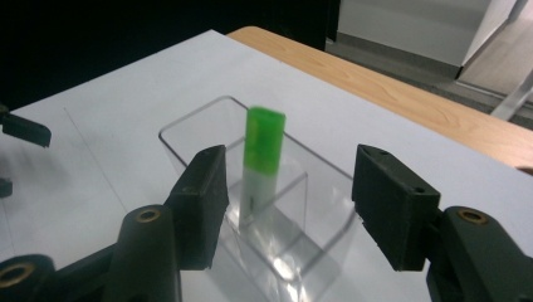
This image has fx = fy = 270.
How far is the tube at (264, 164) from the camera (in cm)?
17.7
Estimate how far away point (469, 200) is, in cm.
24.2
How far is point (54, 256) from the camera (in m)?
0.238
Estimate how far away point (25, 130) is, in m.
0.263
